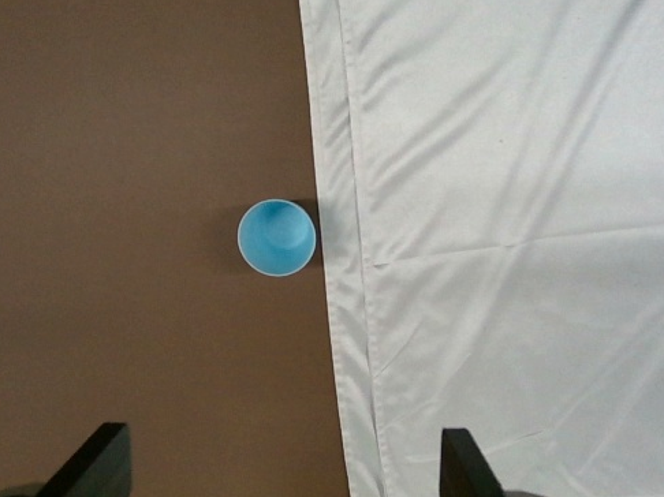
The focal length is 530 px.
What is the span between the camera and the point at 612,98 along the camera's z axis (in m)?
0.563

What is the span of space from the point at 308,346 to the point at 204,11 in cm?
38.6

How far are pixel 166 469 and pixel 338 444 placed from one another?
219mm

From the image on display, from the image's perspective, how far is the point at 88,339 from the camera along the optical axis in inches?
24.62

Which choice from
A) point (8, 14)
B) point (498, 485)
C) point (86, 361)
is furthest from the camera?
point (86, 361)

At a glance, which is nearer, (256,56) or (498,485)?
(498,485)

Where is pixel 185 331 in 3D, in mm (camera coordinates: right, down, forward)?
(-174, 98, 621)

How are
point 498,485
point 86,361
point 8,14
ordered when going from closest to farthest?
1. point 498,485
2. point 8,14
3. point 86,361

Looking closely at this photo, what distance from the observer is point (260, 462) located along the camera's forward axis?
0.649 m

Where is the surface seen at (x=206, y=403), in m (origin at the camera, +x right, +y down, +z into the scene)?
(-0.152, 0.188, 0.637)

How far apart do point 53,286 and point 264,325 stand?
253 mm

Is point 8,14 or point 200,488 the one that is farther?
point 200,488

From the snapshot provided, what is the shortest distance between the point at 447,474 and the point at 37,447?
0.676m

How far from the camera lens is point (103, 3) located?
557 millimetres

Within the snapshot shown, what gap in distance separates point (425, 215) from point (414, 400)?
221 mm

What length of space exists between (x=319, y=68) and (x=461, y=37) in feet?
0.498

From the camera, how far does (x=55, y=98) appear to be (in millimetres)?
576

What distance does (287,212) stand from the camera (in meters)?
0.591

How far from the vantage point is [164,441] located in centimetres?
64.7

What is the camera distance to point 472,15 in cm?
55.1

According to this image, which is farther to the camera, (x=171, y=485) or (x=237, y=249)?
(x=171, y=485)

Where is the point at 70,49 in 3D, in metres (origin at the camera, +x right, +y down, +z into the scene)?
(-0.285, -0.216, 0.566)

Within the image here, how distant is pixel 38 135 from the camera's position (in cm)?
58.4
